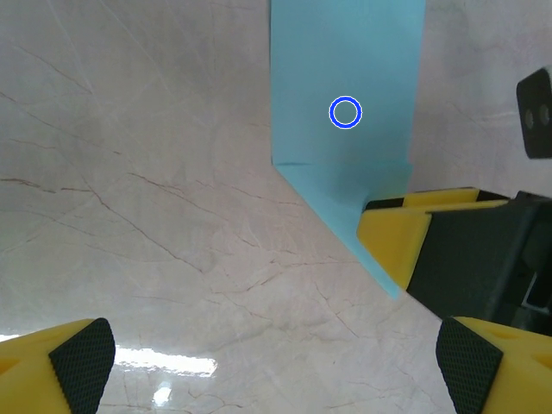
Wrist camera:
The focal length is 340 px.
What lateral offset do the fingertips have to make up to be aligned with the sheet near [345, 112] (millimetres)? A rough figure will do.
right: 41mm
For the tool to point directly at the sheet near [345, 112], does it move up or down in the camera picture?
up
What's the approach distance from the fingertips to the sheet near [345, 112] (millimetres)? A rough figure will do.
125mm
